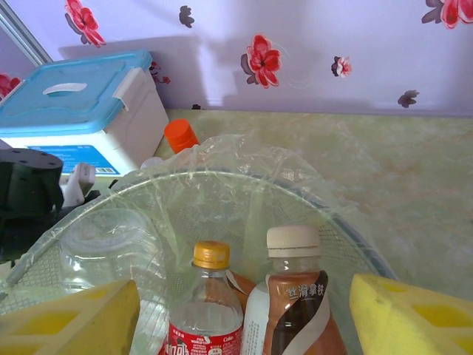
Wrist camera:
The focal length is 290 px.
- Making a collage where they overlap and the real depth order is kept, which of the orange-capped bottle near (x=211, y=295) or the white-capped brown bottle near (x=300, y=295) goes in front?
- The white-capped brown bottle
- In a nearest-first ordering of the orange-capped bottle near (x=211, y=295) and the white-capped brown bottle near (x=300, y=295) by distance from the camera, would placing the white-capped brown bottle near (x=300, y=295) second be correct or wrong?
- Wrong
- In the horizontal range covered by the orange-capped bottle near (x=211, y=295) and the white-capped brown bottle near (x=300, y=295), is the white-capped brown bottle near (x=300, y=295) at the left or right end?
- Right
- Which object has less sideways clearance from the picture's left border, the orange-capped bottle near (x=211, y=295) or the white-capped brown bottle near (x=300, y=295)?
- The orange-capped bottle
